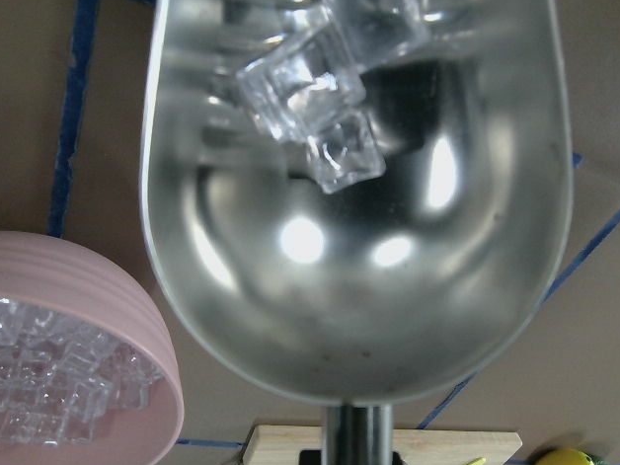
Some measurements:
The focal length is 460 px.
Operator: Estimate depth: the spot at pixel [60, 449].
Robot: I'd estimate 32.7 centimetres.
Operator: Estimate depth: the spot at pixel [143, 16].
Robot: I'd estimate 22.6 centimetres.
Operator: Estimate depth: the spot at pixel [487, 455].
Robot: I'd estimate 55.3 centimetres.
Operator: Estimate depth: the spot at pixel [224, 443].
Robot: I'd estimate 47.9 centimetres.
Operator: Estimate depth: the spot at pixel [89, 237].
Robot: I'd estimate 30.0 centimetres.
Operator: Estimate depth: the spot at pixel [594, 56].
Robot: I'd estimate 27.7 centimetres.
